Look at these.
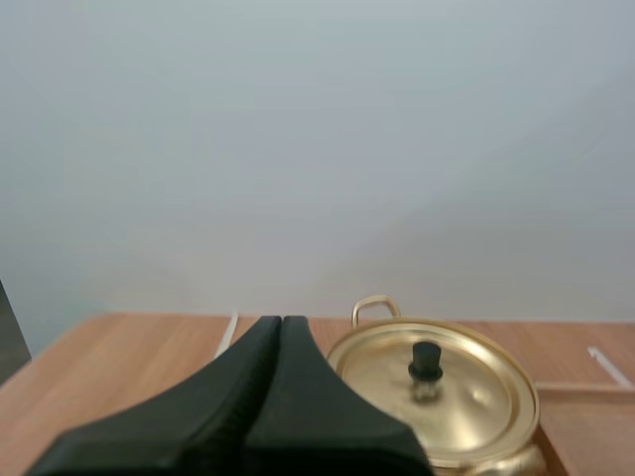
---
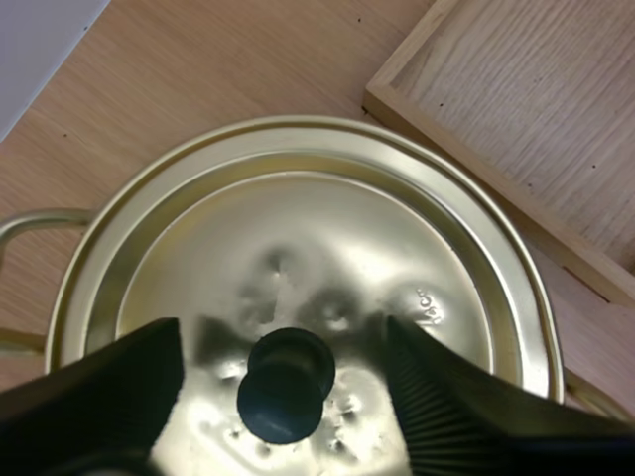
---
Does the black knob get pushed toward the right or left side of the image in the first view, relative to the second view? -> right
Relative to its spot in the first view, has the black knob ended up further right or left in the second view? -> left
